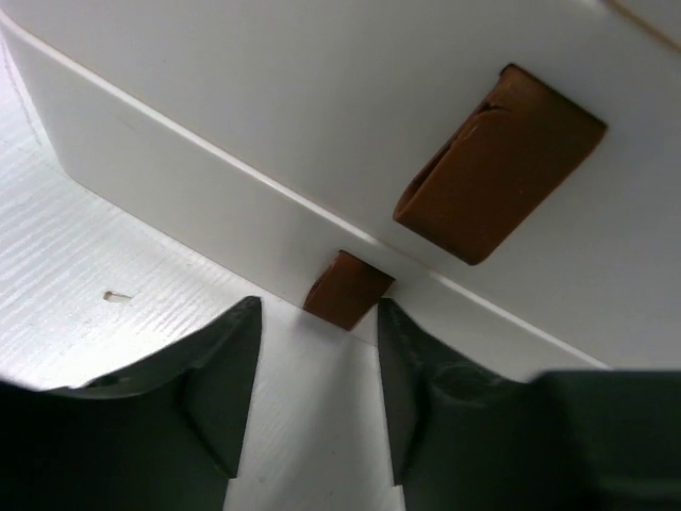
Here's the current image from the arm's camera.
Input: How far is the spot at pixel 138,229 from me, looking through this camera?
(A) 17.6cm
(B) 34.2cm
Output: (A) 17.6cm
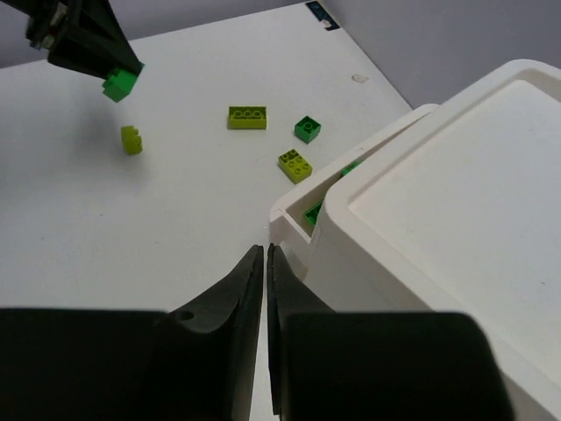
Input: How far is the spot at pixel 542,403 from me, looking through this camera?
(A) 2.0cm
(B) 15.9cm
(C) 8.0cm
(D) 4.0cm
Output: (B) 15.9cm
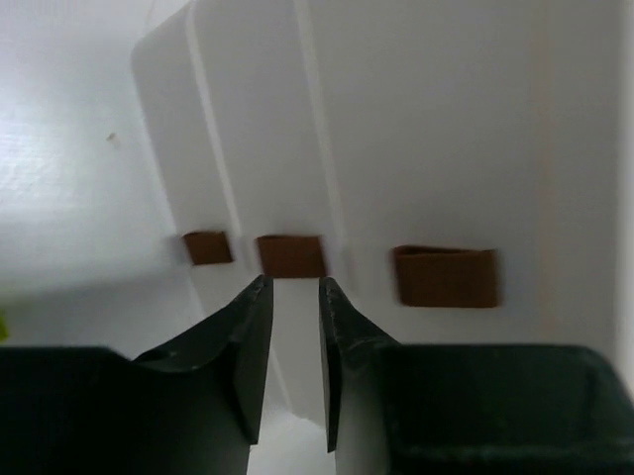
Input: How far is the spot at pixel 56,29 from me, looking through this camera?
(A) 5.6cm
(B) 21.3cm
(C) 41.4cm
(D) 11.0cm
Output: (B) 21.3cm
